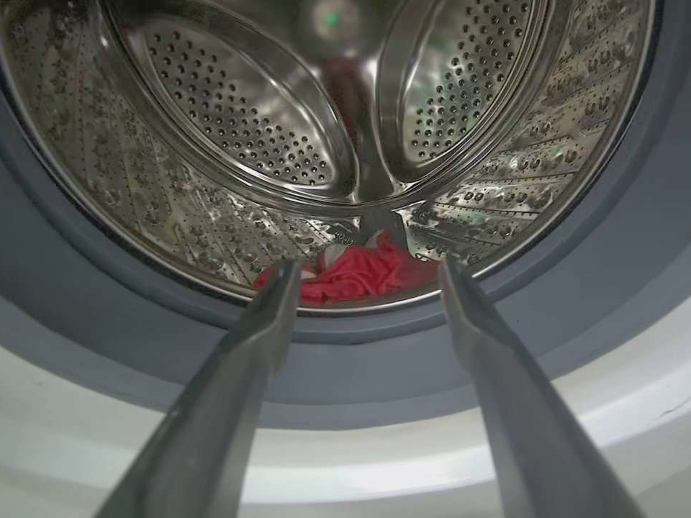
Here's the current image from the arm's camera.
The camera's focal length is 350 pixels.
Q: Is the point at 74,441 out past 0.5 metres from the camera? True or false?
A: false
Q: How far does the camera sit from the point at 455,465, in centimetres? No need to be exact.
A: It's roughly 26 centimetres from the lens.
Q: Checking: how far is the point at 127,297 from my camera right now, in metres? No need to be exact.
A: The camera is 0.21 metres from the point at 127,297.
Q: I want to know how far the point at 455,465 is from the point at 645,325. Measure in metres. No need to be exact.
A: Estimated: 0.17 metres.
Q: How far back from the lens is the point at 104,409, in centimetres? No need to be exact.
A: 23 centimetres.
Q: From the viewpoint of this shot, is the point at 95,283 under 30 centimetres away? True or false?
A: true
